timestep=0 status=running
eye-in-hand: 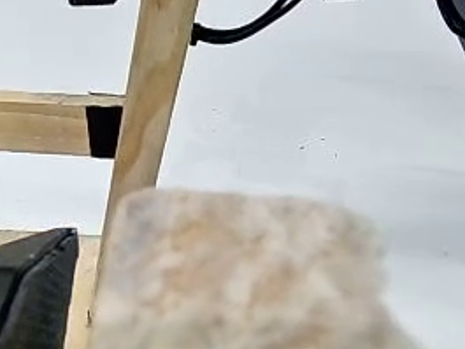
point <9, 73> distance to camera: 53 centimetres
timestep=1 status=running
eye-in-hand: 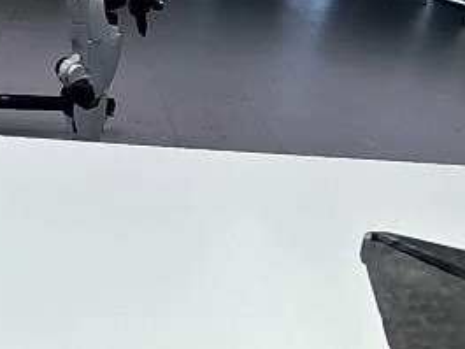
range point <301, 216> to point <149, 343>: 17 centimetres
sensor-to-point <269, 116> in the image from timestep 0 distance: 50 centimetres
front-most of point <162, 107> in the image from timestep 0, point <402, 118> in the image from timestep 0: point <162, 107> in the image from timestep 0
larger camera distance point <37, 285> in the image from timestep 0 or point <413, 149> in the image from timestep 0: point <413, 149> in the image from timestep 0
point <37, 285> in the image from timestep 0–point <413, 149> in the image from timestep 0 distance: 44 centimetres
